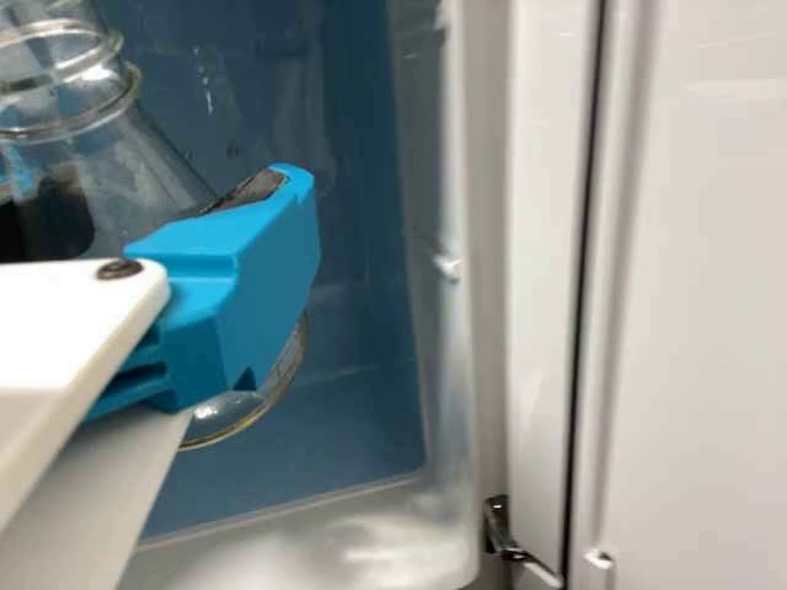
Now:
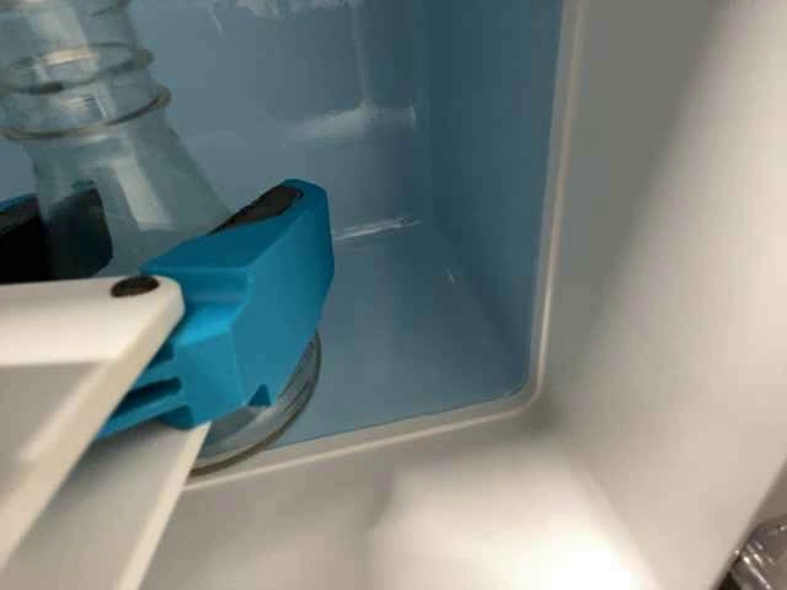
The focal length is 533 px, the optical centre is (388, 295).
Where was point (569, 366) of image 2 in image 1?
[437, 455]
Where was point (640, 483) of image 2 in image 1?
[460, 506]
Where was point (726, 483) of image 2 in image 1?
[472, 491]
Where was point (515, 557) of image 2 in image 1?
[413, 560]
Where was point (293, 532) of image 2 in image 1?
[296, 556]
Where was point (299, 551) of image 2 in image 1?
[299, 565]
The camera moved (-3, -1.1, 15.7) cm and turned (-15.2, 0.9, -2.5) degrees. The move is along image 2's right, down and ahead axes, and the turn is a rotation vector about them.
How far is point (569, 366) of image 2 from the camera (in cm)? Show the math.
Same point in image 1: (437, 455)
Lens distortion: small
With the camera's turn undone = (437, 455) rotated by (15.2, -0.9, 2.5) degrees = (423, 311)
Parallax in x = 423 − 569 = -146 px
Pixels from centre = 423 − 388 = 35 px
Depth = (focal length × move right − pixels from centre × move ahead) ÷ parallax = (533 × (-3) − 35 × 15.7) ÷ (-146) = (-1599 − 549.5) ÷ (-146) = -2148.5 ÷ (-146) = 14.7 cm
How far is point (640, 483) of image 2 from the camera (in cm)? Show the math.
Same point in image 1: (460, 506)
Lens distortion: small
With the camera's turn undone = (460, 506) rotated by (15.2, -0.9, 2.5) degrees = (441, 357)
Parallax in x = 441 − 640 = -199 px
Pixels from centre = 441 − 388 = 53 px
Depth = (focal length × move right − pixels from centre × move ahead) ÷ parallax = (533 × (-3) − 53 × 15.7) ÷ (-199) = (-1599 − 832.1) ÷ (-199) = -2431.1 ÷ (-199) = 12.2 cm
